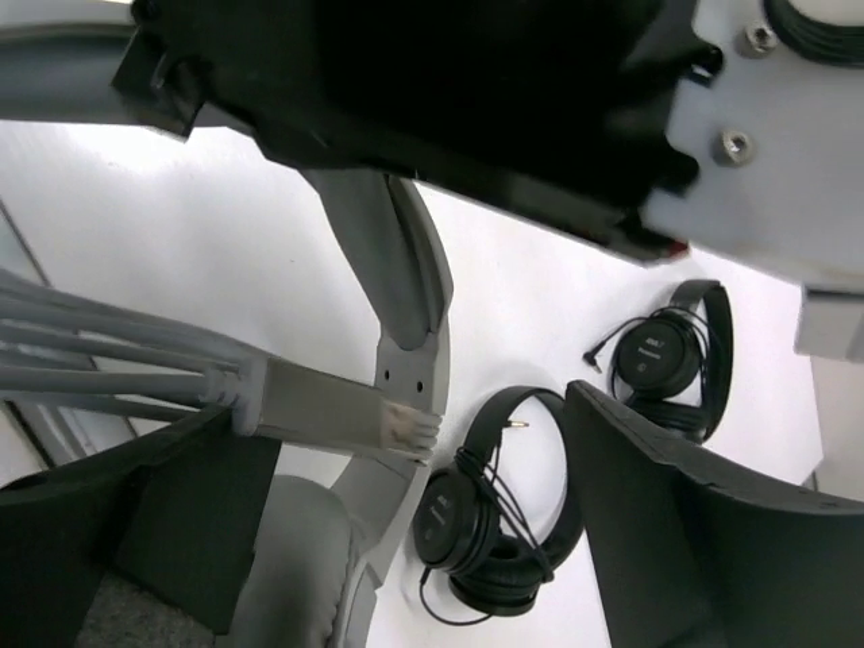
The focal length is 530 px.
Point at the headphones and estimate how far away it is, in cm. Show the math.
Position in the image: (496, 570)
Opposite edges: (485, 404), (506, 616)
Size in the image = sqrt((506 - 485)**2 + (616 - 404)**2) = 213 px
Physical size ~ 14.8 cm
Distance = focal length * physical size / size in the image = 530 * 14.8 / 213 = 36.8 cm
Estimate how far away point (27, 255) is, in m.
0.261
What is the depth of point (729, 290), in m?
0.578
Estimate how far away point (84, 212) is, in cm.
27.1
